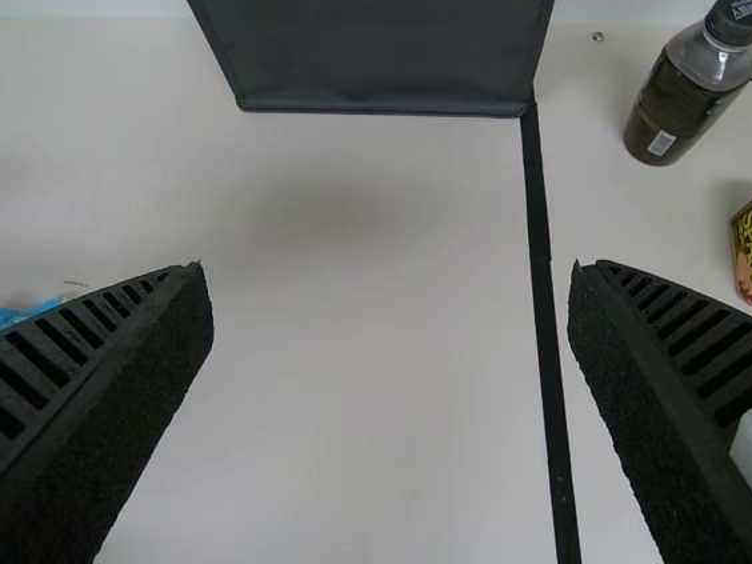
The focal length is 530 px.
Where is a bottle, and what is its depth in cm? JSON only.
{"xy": [710, 63], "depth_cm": 41.0}
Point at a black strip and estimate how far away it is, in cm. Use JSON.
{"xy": [564, 514], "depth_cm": 38.6}
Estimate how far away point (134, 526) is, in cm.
37.8
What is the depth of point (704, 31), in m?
0.407
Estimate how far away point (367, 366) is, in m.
0.431
